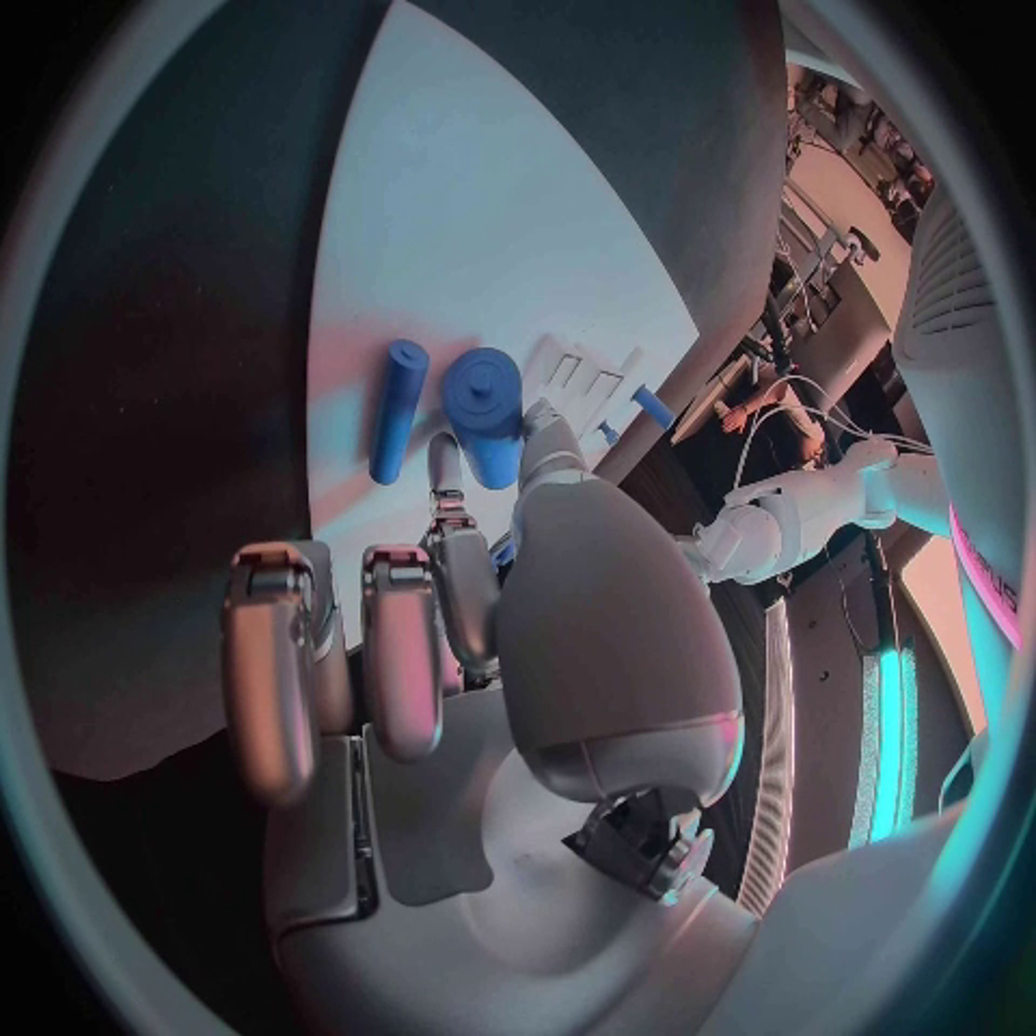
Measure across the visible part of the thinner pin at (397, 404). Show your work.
Real size ≈ 4.9 cm
Edges: (380, 484), (412, 341)
Size in pixels = √((412 − 380)² + (484 − 341)²) = 147 px
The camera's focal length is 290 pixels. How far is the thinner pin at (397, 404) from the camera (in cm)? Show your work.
Distance = focal length × real size / size in pixels = 290 × 4.9 / 147 = 9.7 cm
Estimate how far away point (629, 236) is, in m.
0.11
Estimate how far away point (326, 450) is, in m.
0.10
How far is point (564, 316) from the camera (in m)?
0.13
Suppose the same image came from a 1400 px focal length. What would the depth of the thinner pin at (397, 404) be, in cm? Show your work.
Distance = focal length × real size / size in pixels = 1400 × 4.9 / 147 = 46.7 cm
